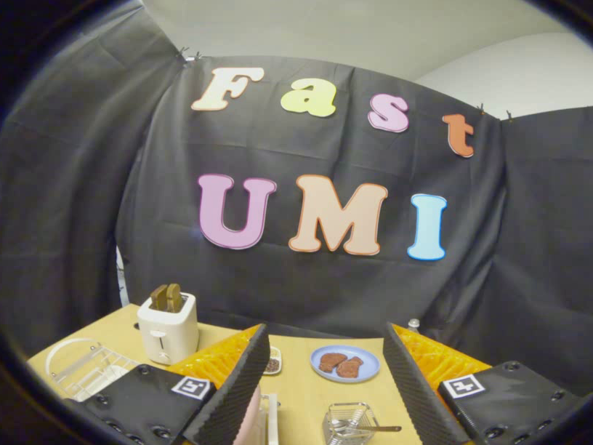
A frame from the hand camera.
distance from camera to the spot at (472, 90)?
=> 117.3 cm
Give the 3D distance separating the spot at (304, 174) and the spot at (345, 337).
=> 75.2 cm
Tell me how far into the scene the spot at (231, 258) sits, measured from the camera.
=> 88.0 cm
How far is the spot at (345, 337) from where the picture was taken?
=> 83.4 cm
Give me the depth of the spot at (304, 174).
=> 90.0 cm
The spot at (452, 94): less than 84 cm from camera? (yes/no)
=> no
